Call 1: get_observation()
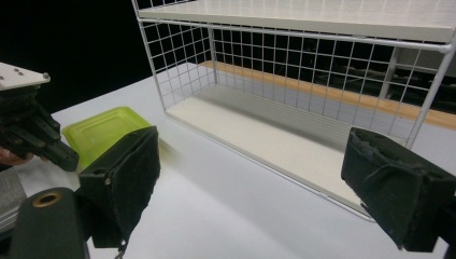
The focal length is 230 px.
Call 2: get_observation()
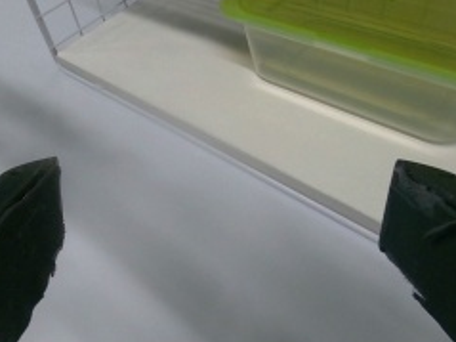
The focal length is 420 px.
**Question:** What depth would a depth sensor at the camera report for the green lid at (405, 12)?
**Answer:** 281 mm.

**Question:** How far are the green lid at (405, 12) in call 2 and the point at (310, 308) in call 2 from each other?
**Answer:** 205 mm.

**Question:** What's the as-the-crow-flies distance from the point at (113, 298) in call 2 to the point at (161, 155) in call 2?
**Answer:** 91 mm.

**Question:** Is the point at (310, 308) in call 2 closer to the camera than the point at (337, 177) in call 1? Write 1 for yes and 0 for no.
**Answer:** 1

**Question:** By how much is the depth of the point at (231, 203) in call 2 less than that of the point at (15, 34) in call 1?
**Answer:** 480 mm.

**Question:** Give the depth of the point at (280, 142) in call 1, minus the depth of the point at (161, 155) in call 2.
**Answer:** 113 mm.

